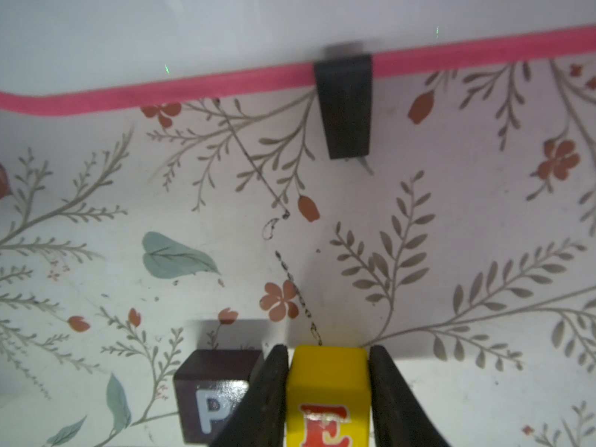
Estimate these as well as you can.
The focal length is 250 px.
Q: What distance separates the block near x=327, y=379 from the camera (cm)?
A: 8.4cm
